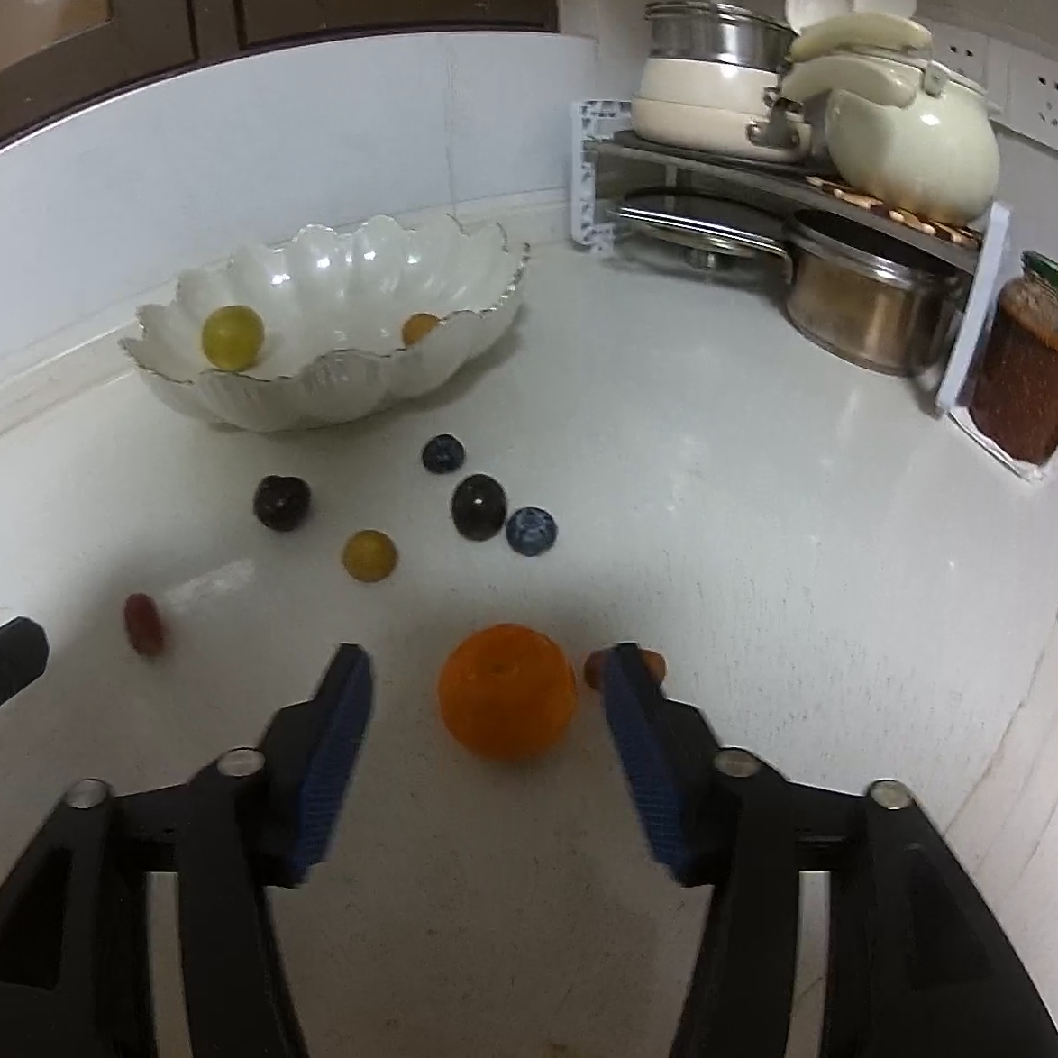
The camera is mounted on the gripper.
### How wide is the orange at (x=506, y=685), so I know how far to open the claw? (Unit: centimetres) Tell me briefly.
Probably around 4.4 cm.

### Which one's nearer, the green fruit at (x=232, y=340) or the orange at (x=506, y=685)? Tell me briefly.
The orange, by the look of it.

